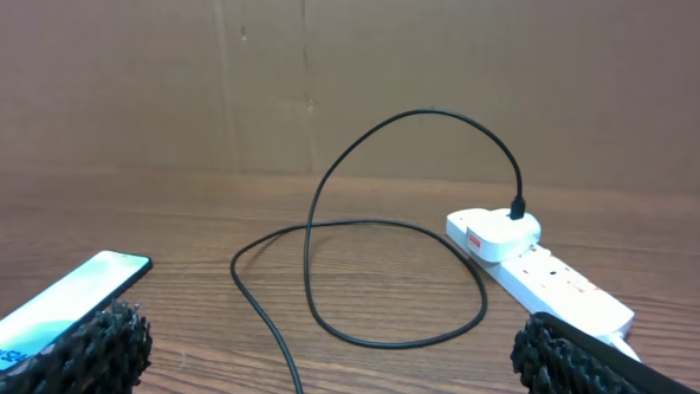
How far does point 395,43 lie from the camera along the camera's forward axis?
55.1cm

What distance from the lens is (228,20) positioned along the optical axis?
1.886ft

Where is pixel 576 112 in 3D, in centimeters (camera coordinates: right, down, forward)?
(32.4, -12.0, 55.1)

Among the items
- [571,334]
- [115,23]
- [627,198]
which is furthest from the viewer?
[115,23]

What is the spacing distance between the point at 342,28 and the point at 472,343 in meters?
0.448

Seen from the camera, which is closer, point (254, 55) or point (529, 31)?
point (529, 31)

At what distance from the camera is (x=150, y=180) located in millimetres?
649

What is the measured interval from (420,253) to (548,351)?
35.8 cm

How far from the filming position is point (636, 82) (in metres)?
0.523

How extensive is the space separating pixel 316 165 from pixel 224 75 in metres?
0.209

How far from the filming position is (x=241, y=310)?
0.364 metres

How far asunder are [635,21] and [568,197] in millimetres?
241

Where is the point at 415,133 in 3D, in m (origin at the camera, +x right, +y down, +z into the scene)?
(0.102, -0.100, 0.601)

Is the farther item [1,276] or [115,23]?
[115,23]

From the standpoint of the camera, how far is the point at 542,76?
1.767 feet

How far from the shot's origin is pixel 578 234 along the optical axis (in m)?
0.472

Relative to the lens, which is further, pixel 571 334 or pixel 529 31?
pixel 529 31

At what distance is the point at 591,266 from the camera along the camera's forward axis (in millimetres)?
414

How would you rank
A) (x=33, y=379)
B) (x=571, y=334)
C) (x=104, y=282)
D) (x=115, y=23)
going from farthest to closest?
(x=115, y=23) → (x=104, y=282) → (x=571, y=334) → (x=33, y=379)

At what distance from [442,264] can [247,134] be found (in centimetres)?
39.9

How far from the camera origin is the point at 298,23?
0.561m

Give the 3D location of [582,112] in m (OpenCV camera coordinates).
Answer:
(0.332, -0.120, 0.550)

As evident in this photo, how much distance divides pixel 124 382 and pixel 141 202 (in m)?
0.559
